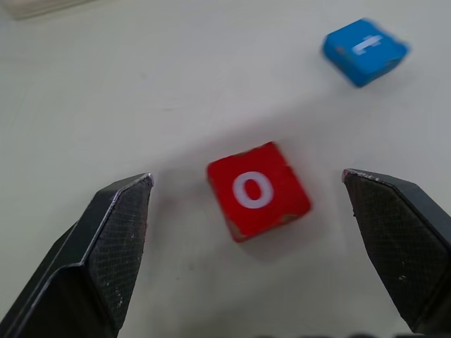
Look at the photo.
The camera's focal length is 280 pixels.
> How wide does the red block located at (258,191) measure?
30 mm
